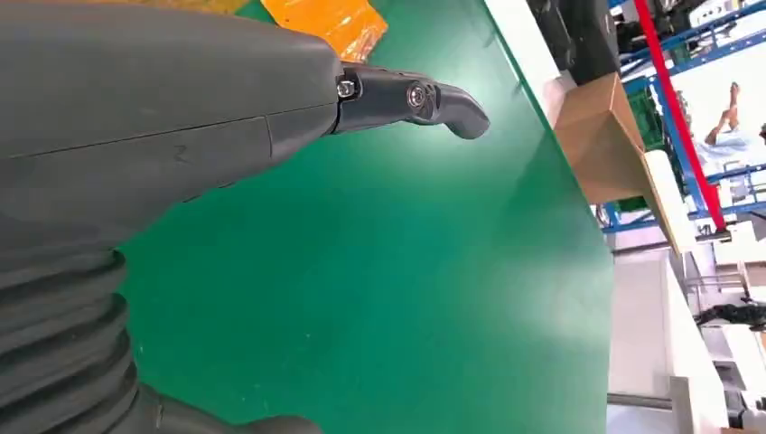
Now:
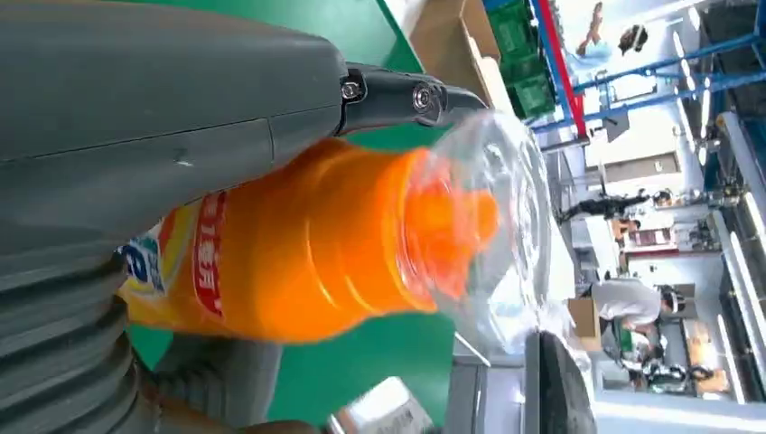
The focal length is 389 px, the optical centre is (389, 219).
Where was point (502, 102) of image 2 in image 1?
[669, 195]
